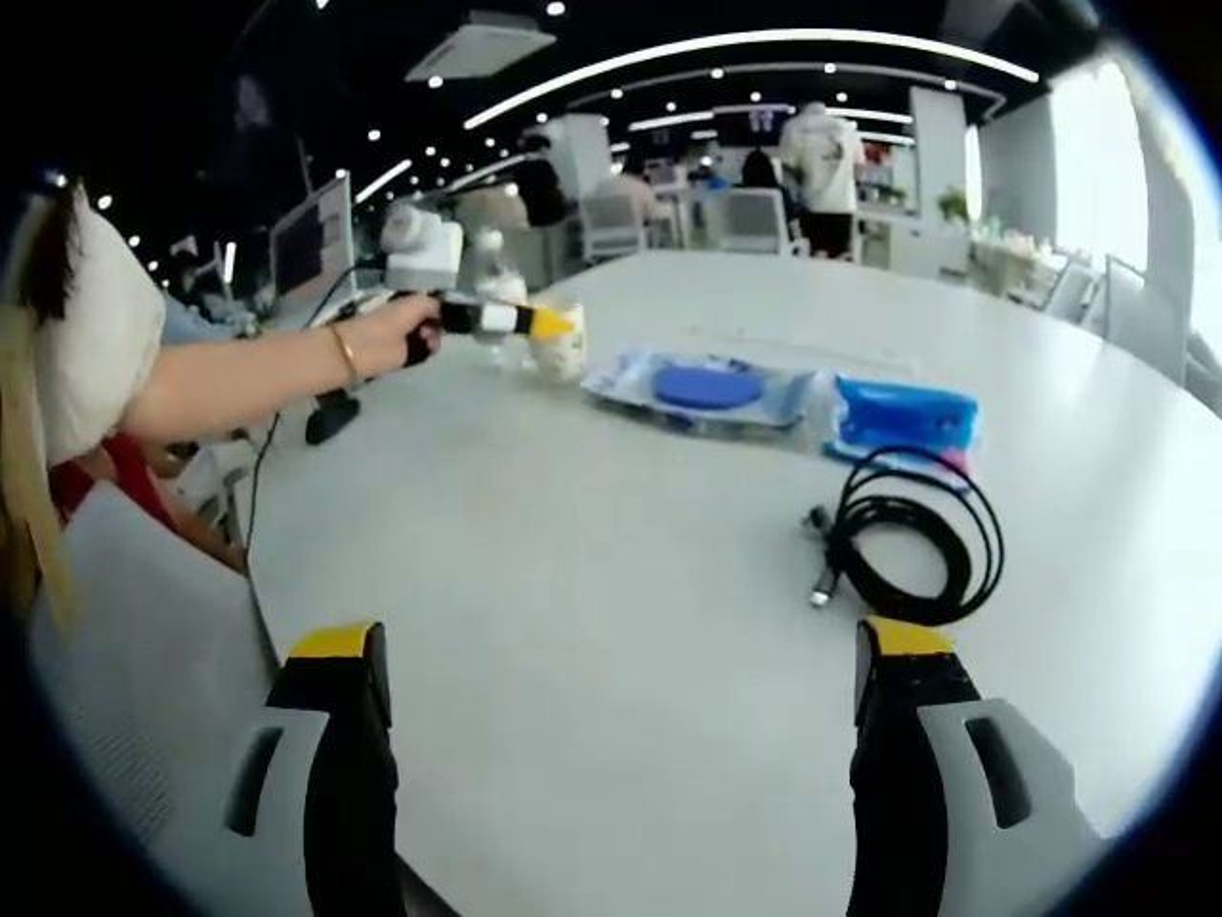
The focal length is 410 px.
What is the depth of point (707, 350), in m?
0.455
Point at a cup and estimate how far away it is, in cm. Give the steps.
Location: (558, 354)
Edge pixels: (531, 341), (585, 341)
Apparent size = 585 - 531 = 54 px
Physical size ≈ 5.6 cm
Depth = focal length * physical size / apparent size = 410 * 5.6 / 54 = 42.5 cm
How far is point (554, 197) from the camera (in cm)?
301.6
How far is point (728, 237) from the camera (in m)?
1.999
